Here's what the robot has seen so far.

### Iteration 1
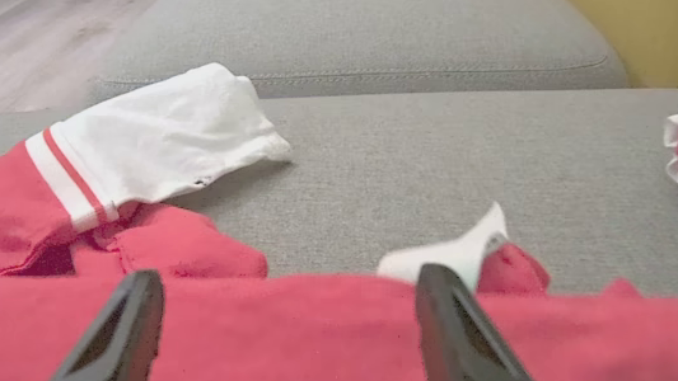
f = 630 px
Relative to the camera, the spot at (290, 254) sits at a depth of 10.1 inches.
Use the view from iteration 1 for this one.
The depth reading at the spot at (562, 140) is 14.0 inches.
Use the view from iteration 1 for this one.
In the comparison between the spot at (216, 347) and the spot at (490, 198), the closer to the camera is the spot at (216, 347).

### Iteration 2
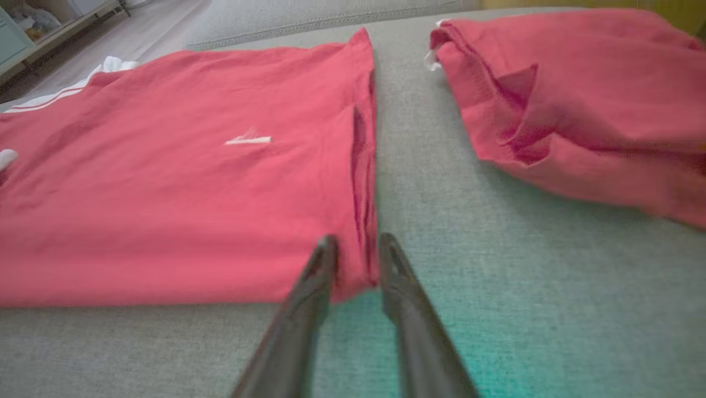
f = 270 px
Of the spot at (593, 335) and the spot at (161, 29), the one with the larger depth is the spot at (161, 29).
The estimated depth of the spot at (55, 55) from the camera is 75.2 inches.
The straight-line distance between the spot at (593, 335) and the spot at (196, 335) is 6.0 inches.

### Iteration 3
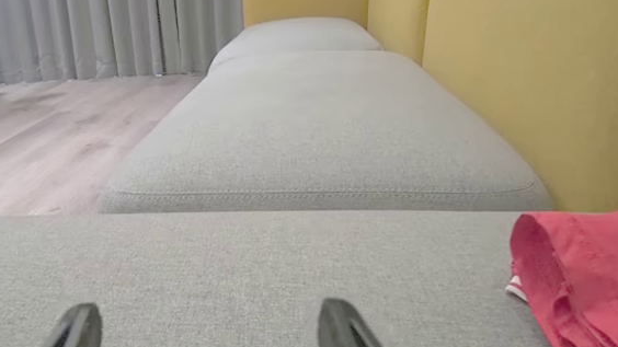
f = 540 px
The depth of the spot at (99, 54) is 144.0 inches.
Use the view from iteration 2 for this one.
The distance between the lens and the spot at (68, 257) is 4.9 inches.
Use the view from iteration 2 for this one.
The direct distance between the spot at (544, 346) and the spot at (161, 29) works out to 98.7 inches.
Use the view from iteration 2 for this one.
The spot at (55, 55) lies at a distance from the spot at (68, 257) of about 120.7 inches.
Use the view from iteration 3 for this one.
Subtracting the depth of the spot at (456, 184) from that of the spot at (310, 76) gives 19.3 inches.
